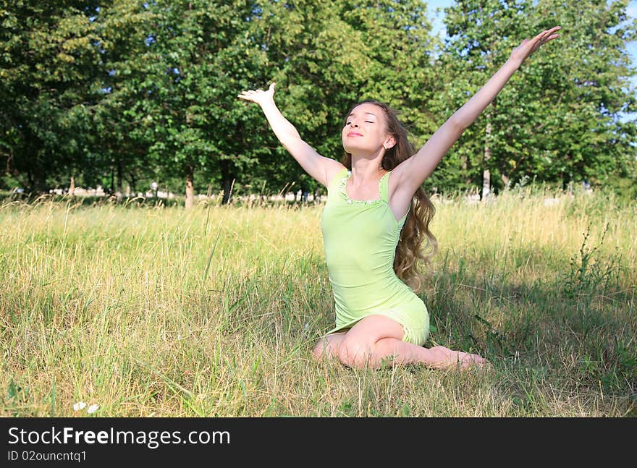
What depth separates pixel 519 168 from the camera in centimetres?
1997

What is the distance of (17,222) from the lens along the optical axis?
4707 mm

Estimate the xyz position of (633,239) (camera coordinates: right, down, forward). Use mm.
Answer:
(3188, 59, 5391)

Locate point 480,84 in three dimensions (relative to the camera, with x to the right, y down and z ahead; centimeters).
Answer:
(499, -460, 1645)

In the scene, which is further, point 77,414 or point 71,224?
point 71,224

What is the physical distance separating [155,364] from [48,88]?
1508cm

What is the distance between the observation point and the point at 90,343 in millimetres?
2578

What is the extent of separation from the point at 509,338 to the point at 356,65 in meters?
15.5

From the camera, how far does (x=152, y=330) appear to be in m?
2.82

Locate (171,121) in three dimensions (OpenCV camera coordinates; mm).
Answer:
(-4194, -3210, 15250)

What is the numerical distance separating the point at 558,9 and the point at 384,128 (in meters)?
17.9

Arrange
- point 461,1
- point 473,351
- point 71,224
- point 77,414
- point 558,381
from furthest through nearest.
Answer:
point 461,1
point 71,224
point 473,351
point 558,381
point 77,414

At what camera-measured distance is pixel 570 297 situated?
3.82 meters

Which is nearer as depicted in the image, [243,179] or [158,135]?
[158,135]

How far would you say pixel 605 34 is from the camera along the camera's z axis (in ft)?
59.3

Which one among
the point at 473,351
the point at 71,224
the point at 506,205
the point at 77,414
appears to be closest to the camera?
the point at 77,414

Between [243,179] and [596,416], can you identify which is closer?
[596,416]

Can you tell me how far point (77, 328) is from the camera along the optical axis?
2.73 metres

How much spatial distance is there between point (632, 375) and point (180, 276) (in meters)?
2.72

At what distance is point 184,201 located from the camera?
385 inches

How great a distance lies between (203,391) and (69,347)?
2.76 ft

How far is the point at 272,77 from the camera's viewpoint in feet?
51.9

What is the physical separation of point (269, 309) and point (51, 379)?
1.35 m
